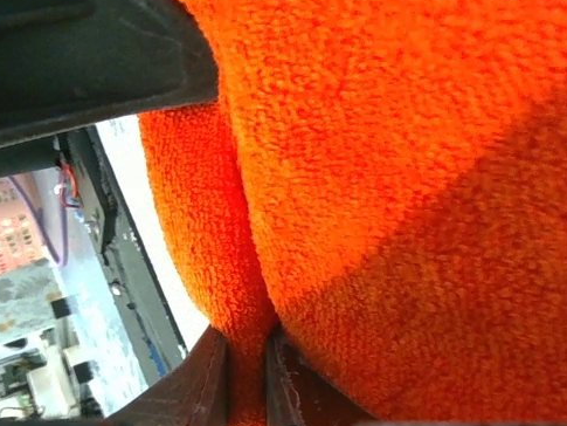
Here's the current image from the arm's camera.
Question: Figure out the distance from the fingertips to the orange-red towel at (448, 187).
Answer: I'd put it at 0.082 metres.

